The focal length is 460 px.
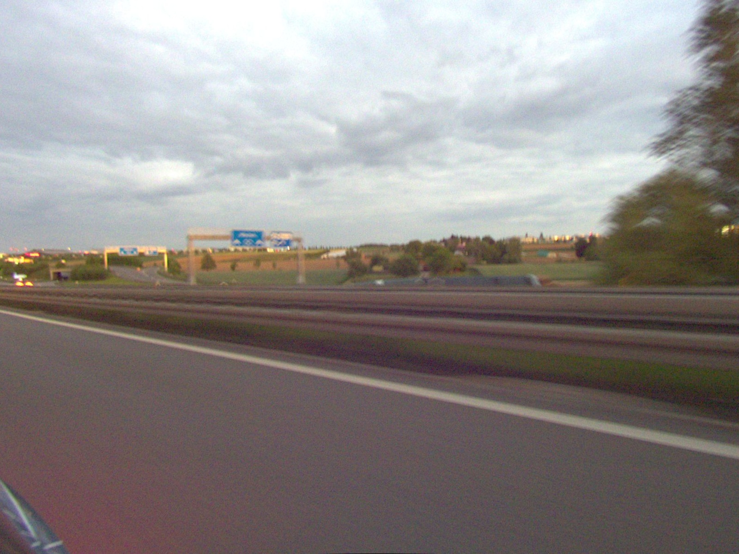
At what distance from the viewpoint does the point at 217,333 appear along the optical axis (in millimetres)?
12232

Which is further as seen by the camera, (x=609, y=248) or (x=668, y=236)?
(x=609, y=248)

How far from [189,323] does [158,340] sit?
202cm

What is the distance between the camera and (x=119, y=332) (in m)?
14.2

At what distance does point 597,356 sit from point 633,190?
5105 centimetres

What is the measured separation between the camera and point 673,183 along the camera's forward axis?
4340 centimetres

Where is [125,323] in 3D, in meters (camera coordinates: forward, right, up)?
(16.21, -8.47, -1.57)

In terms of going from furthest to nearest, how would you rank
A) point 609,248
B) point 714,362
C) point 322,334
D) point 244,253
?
1. point 244,253
2. point 609,248
3. point 322,334
4. point 714,362

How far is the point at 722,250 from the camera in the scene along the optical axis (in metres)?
39.3

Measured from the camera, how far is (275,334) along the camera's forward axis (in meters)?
10.9

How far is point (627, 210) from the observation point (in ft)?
150

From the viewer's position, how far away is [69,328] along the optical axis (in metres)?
16.2

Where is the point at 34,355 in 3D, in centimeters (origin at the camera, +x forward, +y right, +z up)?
(977, -696, -158)

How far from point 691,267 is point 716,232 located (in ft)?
20.8

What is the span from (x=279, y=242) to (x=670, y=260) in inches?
2002

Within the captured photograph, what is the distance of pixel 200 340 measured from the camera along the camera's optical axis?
11.2 m

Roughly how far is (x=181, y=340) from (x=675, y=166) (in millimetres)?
59408

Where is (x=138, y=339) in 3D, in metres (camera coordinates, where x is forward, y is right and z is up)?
(12.08, -5.98, -1.57)

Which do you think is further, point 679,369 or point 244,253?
point 244,253

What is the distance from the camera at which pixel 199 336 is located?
38.8 feet

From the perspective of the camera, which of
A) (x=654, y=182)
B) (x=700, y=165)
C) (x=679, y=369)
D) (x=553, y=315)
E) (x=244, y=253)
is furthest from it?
(x=244, y=253)

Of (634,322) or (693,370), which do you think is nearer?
(693,370)

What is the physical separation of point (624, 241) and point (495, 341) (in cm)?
4270
